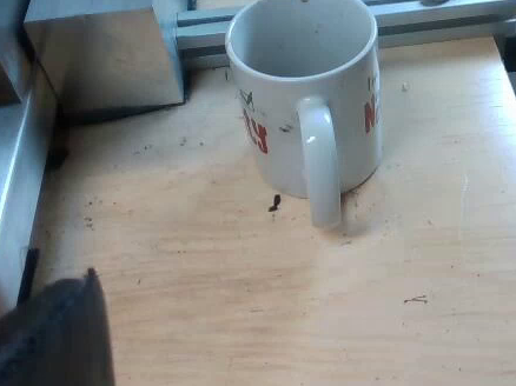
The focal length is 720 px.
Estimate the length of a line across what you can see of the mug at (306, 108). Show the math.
Real span ≈ 7.7 cm
Endpoints: (243, 111), (380, 105)
Span in the image = √((380 - 243)² + (111 - 105)²) = 137 px
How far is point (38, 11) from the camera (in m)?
0.442
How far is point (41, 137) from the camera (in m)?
0.445
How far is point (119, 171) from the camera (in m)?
0.461
